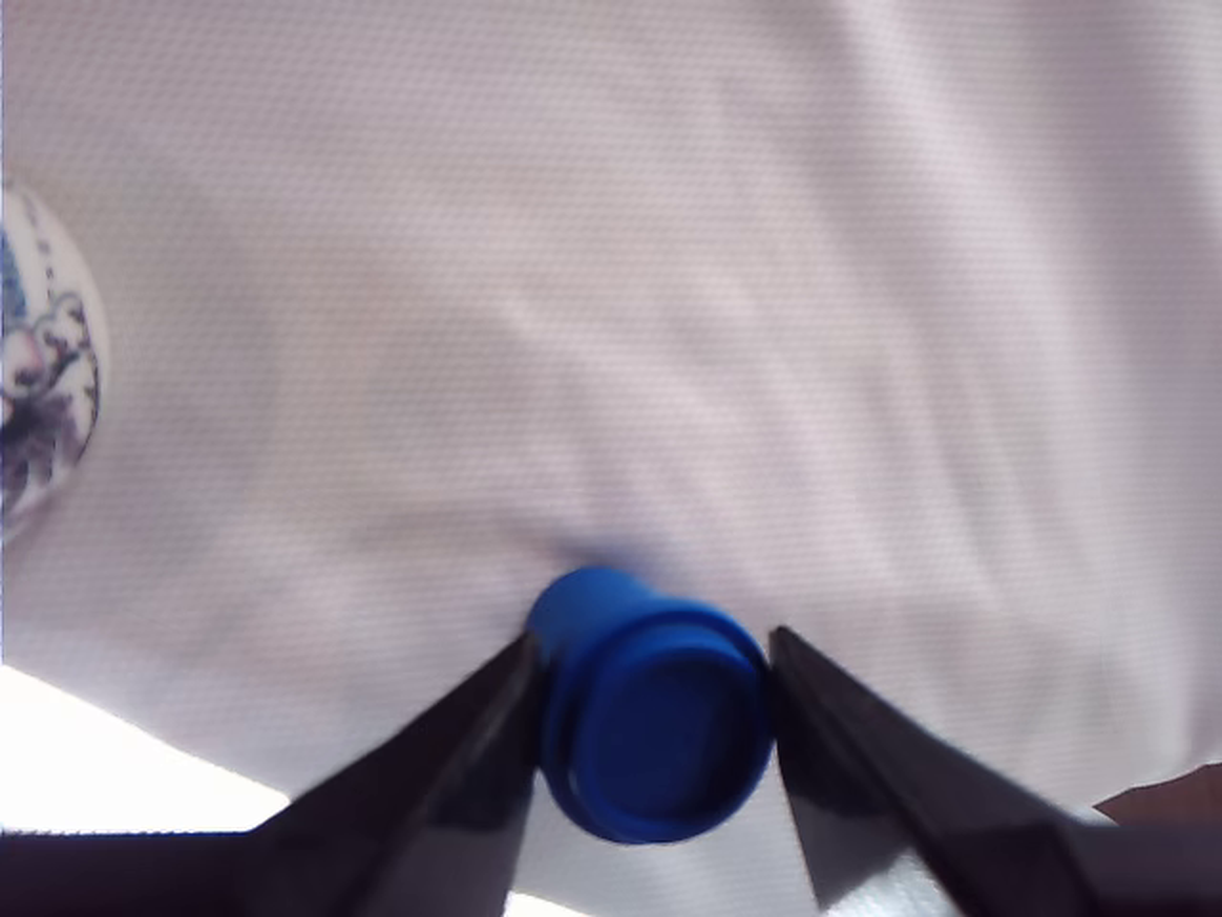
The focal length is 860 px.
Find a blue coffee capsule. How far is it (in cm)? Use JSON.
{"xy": [650, 736], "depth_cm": 12.1}
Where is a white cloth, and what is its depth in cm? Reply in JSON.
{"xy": [764, 289], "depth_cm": 16.4}
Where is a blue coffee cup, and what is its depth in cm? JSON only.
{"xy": [35, 373], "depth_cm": 10.7}
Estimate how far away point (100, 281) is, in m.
0.137
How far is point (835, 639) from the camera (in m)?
0.177
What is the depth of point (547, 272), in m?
0.154
